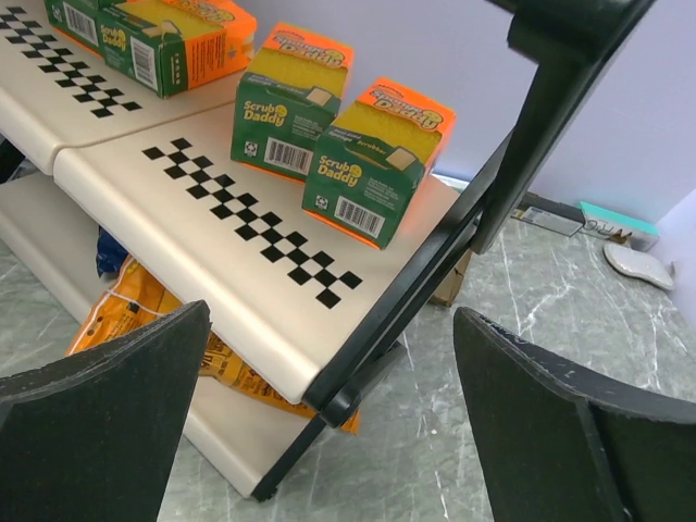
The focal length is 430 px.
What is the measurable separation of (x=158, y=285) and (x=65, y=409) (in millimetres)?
369

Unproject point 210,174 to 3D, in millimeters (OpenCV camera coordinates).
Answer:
(-100, -66, 314)

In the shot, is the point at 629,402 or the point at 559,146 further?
the point at 559,146

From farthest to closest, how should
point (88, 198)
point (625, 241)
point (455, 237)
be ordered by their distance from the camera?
point (625, 241) > point (88, 198) > point (455, 237)

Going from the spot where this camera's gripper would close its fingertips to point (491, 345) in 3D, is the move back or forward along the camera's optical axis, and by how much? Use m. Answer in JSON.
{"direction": "back", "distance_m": 0.040}

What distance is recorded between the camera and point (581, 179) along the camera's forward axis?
0.84 m

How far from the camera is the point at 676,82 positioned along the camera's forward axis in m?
0.69

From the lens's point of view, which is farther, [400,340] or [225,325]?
[400,340]

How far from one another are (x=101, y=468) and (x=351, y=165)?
0.23 metres

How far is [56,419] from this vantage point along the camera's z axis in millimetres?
73

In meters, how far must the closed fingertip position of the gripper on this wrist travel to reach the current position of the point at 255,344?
0.10

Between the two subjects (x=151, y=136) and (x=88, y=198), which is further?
(x=151, y=136)

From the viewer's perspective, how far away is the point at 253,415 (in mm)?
412

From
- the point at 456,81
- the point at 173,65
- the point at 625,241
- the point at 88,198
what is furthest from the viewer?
the point at 625,241

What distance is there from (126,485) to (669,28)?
850 millimetres

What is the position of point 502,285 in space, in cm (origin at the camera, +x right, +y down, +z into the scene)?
(25.6, 3.5, 69.5)

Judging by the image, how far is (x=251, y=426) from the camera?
15.93 inches

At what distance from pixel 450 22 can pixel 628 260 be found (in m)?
0.58

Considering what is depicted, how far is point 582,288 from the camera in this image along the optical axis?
2.486 feet

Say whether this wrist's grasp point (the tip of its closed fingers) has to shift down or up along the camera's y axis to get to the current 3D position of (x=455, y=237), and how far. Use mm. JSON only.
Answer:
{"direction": "up", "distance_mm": 32}

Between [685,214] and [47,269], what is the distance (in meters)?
1.10

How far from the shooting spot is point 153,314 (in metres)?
0.41

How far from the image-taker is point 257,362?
0.24 meters

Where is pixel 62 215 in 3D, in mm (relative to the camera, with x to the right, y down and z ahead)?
(-333, -56, 495)

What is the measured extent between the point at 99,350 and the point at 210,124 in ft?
0.96

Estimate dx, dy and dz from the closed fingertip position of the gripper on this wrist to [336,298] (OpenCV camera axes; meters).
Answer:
(0.000, 0.004, 0.123)

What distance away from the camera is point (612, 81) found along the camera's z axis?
686mm
